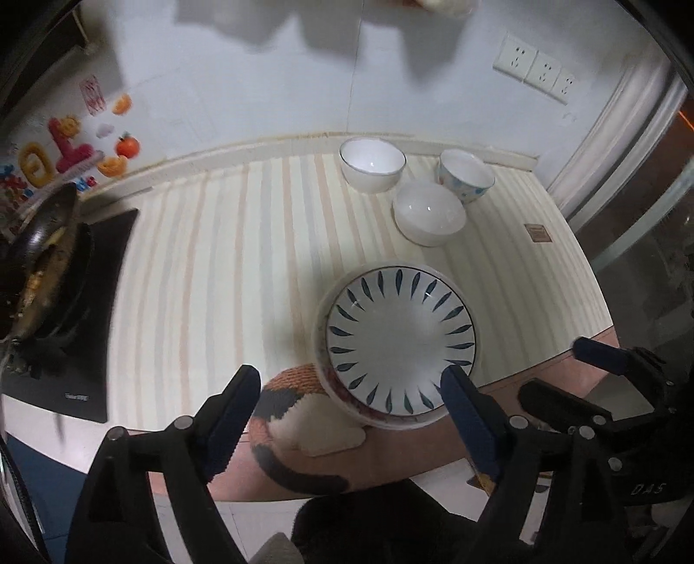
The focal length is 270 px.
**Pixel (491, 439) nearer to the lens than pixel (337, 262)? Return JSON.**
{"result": true}

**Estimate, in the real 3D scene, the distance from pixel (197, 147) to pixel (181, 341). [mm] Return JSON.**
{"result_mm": 363}

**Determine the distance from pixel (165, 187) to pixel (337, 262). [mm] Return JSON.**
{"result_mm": 398}

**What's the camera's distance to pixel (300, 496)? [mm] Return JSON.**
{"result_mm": 239}

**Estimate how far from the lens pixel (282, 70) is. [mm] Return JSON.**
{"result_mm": 304}

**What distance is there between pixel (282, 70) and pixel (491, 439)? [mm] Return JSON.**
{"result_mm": 494}

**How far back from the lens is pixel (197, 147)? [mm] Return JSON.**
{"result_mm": 392}

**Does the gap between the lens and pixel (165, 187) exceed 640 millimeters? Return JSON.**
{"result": false}

